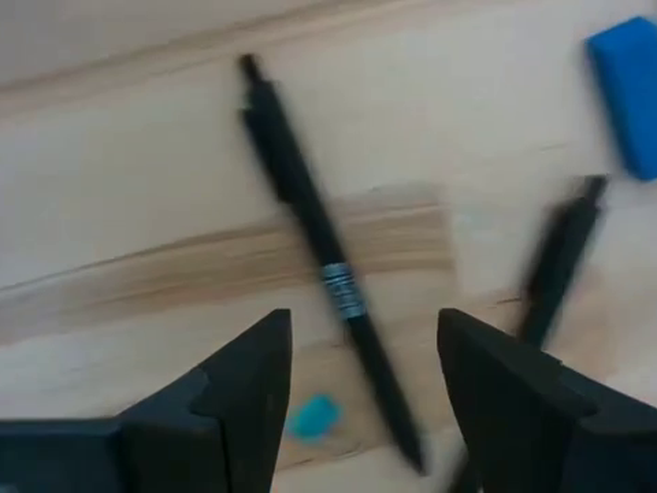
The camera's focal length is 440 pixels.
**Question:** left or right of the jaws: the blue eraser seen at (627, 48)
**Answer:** right

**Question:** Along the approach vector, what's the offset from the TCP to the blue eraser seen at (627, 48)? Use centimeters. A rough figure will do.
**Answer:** 5 cm

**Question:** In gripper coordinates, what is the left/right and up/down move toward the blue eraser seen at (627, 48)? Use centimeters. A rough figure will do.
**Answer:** 8 cm to the right; 7 cm up

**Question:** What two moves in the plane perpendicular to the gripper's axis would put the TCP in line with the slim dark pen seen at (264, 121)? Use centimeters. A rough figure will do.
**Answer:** 3 cm to the left; 5 cm up

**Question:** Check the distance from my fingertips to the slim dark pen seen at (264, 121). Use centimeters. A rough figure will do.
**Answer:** 7 cm

